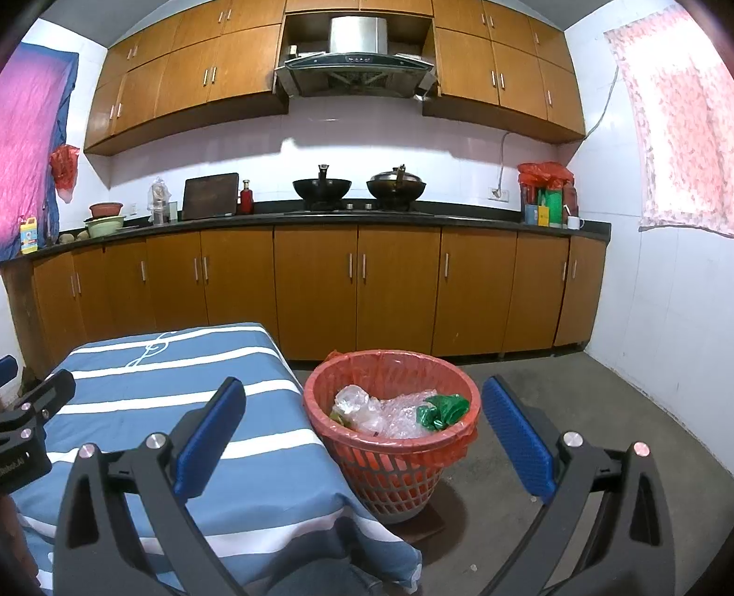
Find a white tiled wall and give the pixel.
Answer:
(670,323)

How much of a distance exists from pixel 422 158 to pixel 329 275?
103.4 centimetres

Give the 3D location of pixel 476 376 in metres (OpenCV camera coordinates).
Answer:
(0.555, 0.398, 1.346)

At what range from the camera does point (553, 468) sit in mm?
62

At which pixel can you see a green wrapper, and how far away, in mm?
(442, 409), 392 mm

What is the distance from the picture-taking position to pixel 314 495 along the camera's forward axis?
236mm

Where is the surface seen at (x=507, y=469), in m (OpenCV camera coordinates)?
(0.473, 0.574, 0.755)

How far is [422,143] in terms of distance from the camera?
5.402 feet

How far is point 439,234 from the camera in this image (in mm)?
1253

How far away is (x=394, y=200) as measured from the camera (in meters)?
1.43

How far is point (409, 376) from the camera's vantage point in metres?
0.56

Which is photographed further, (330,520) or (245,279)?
(245,279)

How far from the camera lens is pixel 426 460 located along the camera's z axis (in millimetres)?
328

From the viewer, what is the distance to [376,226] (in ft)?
4.04

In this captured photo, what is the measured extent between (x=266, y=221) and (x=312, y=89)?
38.80 inches

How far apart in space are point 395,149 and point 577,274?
4.424 feet

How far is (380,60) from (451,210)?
1.04 metres

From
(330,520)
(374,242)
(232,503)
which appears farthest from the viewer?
(374,242)

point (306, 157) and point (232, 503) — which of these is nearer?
point (232, 503)

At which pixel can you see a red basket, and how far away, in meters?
[392,452], 0.309 meters
